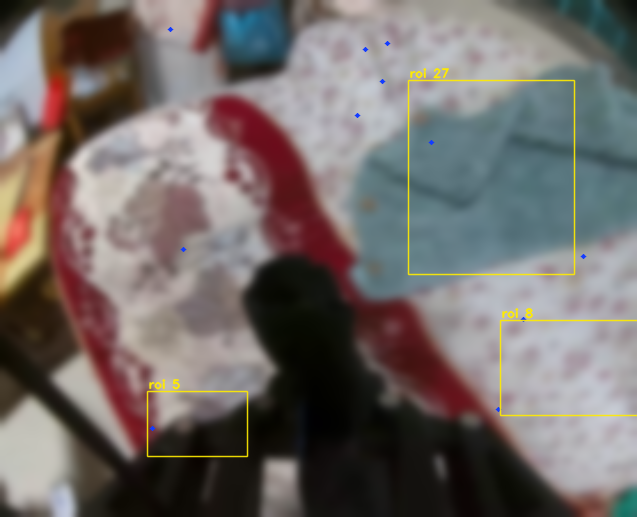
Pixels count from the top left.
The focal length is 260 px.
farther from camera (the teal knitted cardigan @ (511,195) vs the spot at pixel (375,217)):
spot at pixel (375,217)
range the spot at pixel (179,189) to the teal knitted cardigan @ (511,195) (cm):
50.6
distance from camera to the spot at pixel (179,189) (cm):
37.4
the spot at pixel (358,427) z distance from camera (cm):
6.7
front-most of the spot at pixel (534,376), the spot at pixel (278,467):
spot at pixel (278,467)
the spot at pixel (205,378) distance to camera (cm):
29.1
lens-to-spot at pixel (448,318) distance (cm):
38.5
